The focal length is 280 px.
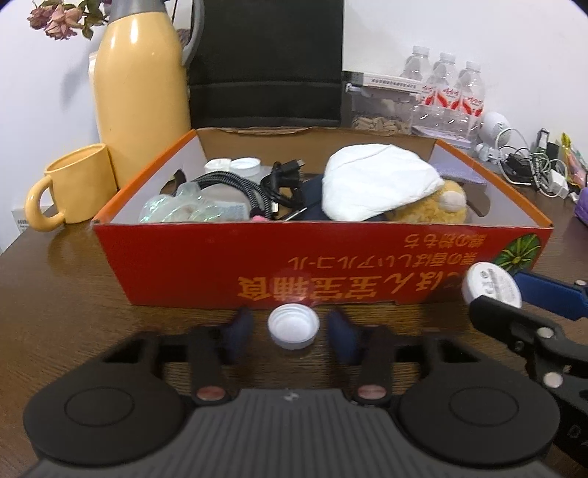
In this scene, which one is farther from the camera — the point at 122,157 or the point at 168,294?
the point at 122,157

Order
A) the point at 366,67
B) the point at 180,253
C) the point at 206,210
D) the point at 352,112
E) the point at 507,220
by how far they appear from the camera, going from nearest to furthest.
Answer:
the point at 180,253 < the point at 206,210 < the point at 507,220 < the point at 352,112 < the point at 366,67

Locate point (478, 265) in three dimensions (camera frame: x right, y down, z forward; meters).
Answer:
(0.108, 0.012, 0.132)

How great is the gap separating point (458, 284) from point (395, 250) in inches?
2.68

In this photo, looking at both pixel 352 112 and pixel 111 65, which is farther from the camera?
pixel 352 112

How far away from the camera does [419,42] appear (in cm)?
39.3

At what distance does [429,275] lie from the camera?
15.7cm

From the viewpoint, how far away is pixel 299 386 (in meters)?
0.132

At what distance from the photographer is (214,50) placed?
0.351 m

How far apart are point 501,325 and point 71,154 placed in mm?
478

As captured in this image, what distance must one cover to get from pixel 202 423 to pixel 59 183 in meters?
0.332

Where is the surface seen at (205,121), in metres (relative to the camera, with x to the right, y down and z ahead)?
(-0.146, -0.210, 0.418)

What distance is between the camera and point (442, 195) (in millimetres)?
204

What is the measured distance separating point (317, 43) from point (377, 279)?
1.225ft

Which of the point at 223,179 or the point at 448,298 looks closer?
the point at 448,298

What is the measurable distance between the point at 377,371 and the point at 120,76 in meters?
0.380

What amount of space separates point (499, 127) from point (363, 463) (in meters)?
0.630

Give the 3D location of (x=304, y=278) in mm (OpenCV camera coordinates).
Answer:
(7, 19, 154)

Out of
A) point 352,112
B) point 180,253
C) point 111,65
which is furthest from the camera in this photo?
point 352,112

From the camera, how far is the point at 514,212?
184 mm

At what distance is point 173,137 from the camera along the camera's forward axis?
32.4 centimetres

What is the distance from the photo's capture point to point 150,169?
200 mm

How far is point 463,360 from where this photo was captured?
0.238 ft
